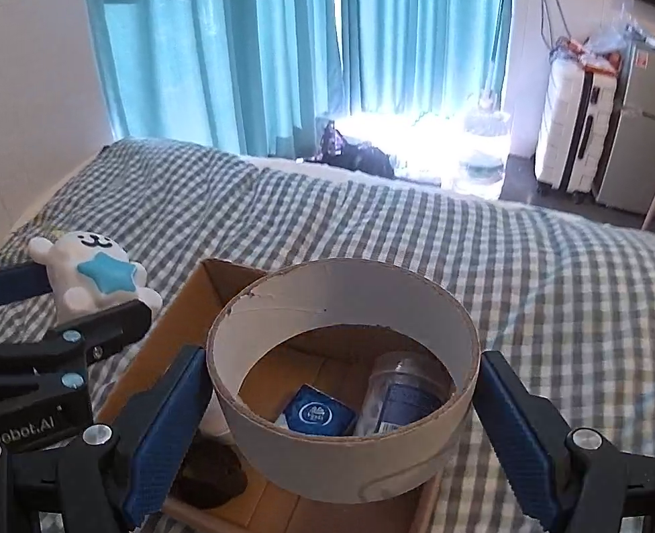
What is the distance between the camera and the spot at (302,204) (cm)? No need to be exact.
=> 54
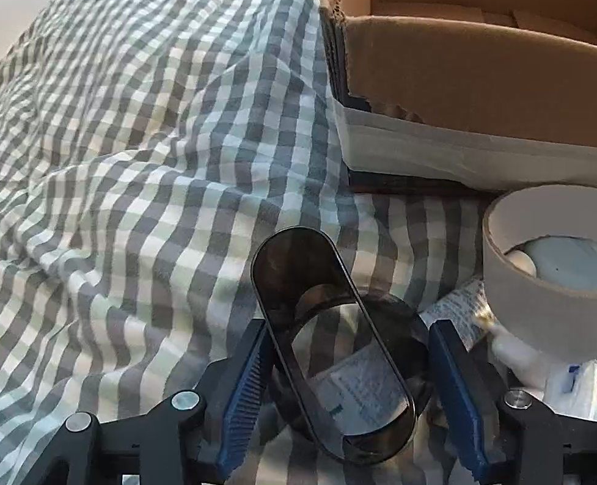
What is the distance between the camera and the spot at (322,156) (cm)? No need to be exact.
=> 19
